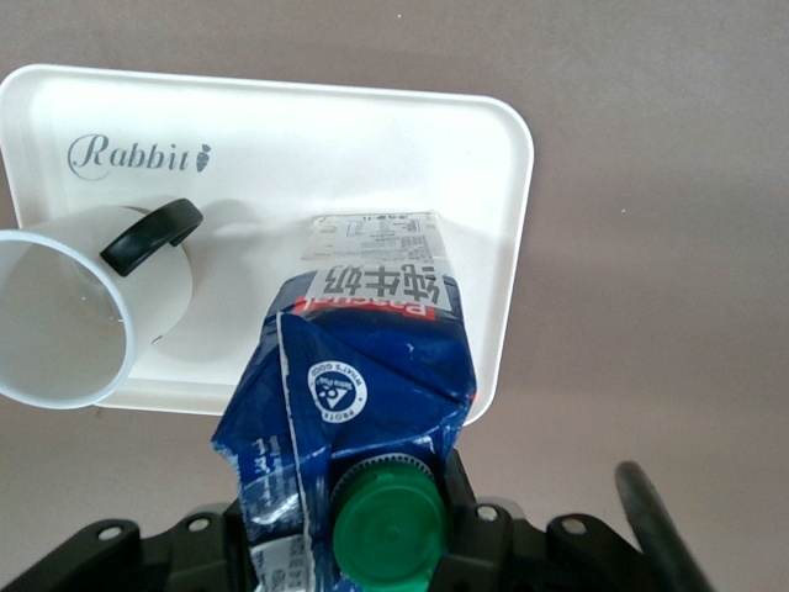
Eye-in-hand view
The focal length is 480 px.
If the cup should be pushed toward the green cap at pixel x=390, y=524, do the fingers go on its right or left side in the camera image?
1. right
2. left

2

Of left or right, which half of the picture contains the black handle?
1. right
2. left

2

Starting your eye at the black handle in the image and moving it to the green cap at pixel x=390, y=524, does your gaze move left or right?
1. left
2. right

2

Does the green cap at pixel x=390, y=524 fall short of being as far from the camera as the black handle?
1. no
2. yes

2

If I push the tray at pixel x=269, y=157 from its left side, will it move toward the centre or away from the centre of the photo?
1. away from the centre
2. toward the centre

2

If both were identical tools, which would look smaller to this wrist camera, the green cap at pixel x=390, y=524 or the black handle?
1. the black handle
2. the green cap

1

